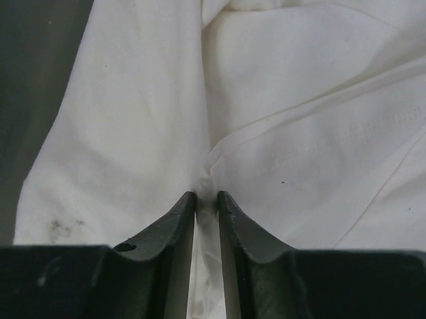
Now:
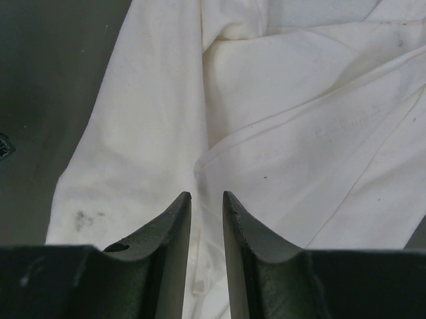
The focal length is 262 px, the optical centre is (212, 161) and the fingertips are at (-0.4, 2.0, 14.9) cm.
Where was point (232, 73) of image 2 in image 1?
[241, 54]
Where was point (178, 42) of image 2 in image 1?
[171, 13]
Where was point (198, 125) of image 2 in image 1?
[197, 119]
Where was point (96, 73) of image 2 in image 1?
[66, 50]
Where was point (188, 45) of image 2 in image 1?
[184, 19]
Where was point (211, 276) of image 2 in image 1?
[210, 295]
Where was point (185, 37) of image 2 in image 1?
[180, 7]
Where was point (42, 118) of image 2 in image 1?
[1, 106]
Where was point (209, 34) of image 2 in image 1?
[211, 6]
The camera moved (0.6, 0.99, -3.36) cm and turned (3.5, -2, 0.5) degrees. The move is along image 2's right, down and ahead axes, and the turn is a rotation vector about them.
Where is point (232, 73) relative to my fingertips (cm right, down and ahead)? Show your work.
Match in image 1: (241, 54)
Lens distortion: small
With the camera's turn undone = (241, 54) rotated by (-3.5, 2, -0.5) degrees = (249, 72)
Shift in x = 249 - 232 = 17 px
Pixels from centre = 249 - 212 = 37 px
Depth = (focal length · move right - pixels from centre · move ahead) / shift = (262 · 0.6 - 37 · (-3.36)) / 17 = (157.2 - (-124.32)) / 17 = 281.52 / 17 = 16.6 cm
Right of the camera = (x - centre x) · depth / focal length = (232 - 212) · 16.6 / 262 = 1.3 cm
Down from the camera = (y - centre y) · depth / focal length = (73 - 161) · 16.6 / 262 = -5.6 cm
From the fingertips = (right, down, depth) - fingertips = (1.3, -5.6, 16.6) - (-0.4, 2.0, 14.9) = (1.7, -7.6, 1.7) cm
Between the fingers? no
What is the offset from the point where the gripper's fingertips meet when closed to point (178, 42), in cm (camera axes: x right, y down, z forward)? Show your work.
Match in image 1: (171, 13)
Lens distortion: small
With the camera's turn undone = (171, 13) rotated by (-3.5, 2, -0.5) degrees = (180, 34)
Shift in y = 34 - 42 = -8 px, too small to triangulate
Depth ≈ 16.4 cm
Right of the camera ≈ -2.2 cm
Down from the camera ≈ -7.6 cm
From the fingertips = (right, down, depth) - fingertips = (-2.2, -7.6, 16.4) - (-0.4, 2.0, 14.9) = (-1.8, -9.6, 1.5) cm
Between the fingers? no
